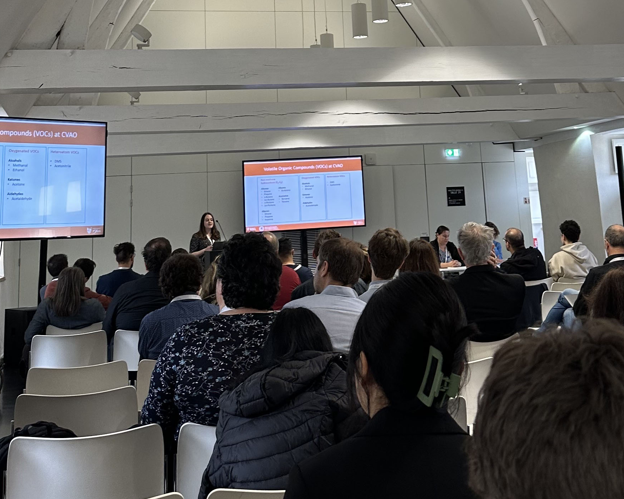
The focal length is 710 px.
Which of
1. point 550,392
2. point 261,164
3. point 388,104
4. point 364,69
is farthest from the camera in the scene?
point 261,164

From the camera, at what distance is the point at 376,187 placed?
1267cm

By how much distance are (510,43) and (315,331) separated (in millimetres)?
10241

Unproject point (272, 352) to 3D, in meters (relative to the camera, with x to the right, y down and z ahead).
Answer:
(-0.11, 0.29, 2.02)

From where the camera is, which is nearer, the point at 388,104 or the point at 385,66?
the point at 385,66

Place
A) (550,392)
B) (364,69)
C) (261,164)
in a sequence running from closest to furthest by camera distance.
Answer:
(550,392), (364,69), (261,164)

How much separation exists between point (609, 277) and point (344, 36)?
11611 mm

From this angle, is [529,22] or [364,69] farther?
[529,22]

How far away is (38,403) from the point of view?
9.58 feet

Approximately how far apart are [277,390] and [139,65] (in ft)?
18.5

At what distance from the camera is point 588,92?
34.4ft

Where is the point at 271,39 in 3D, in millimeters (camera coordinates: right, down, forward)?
(-716, -3727, 12916)

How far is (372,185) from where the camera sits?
499 inches

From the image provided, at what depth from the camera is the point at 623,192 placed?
10952 mm

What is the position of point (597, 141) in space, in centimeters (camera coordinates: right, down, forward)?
(464, -175, 1147)

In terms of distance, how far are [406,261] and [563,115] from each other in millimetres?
6803

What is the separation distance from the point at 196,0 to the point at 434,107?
5092 millimetres

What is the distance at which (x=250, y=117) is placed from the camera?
9.48 metres

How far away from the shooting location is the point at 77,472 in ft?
7.18

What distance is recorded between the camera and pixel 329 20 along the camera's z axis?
13.1 meters

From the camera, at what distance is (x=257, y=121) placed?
374 inches

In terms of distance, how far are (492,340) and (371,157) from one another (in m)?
8.26

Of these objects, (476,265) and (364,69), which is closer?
(476,265)
